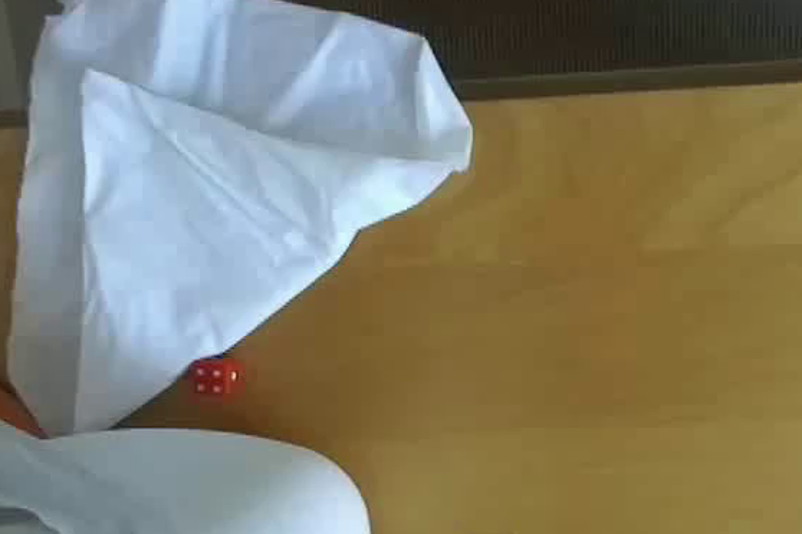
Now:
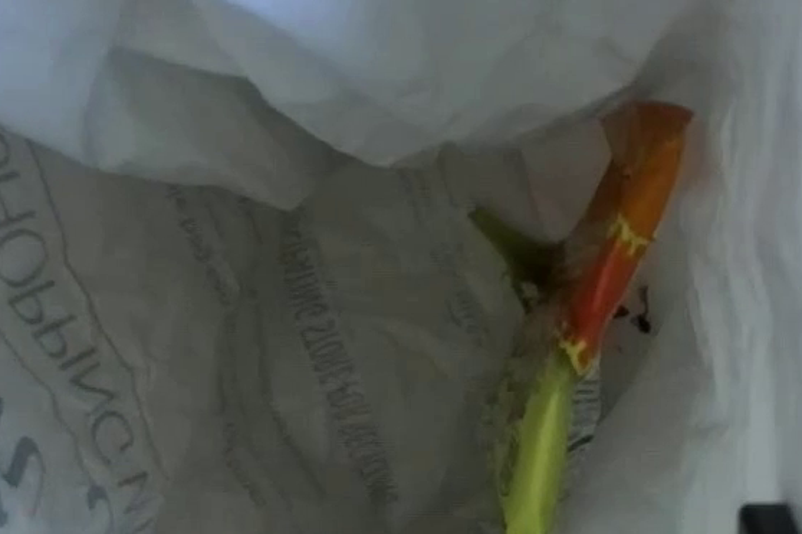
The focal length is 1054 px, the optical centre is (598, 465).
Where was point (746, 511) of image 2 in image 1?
moved
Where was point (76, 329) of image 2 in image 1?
out of view
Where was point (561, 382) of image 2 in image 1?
out of view
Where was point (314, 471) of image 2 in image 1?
out of view
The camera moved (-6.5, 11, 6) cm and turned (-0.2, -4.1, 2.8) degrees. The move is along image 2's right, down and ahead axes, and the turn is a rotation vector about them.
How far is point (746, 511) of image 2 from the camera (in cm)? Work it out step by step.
Match in image 1: it moved, so can't triangulate
Depth ≈ 16.5 cm
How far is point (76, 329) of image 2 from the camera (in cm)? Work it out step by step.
Match in image 1: out of view, so can't triangulate
Depth ≈ 26.6 cm
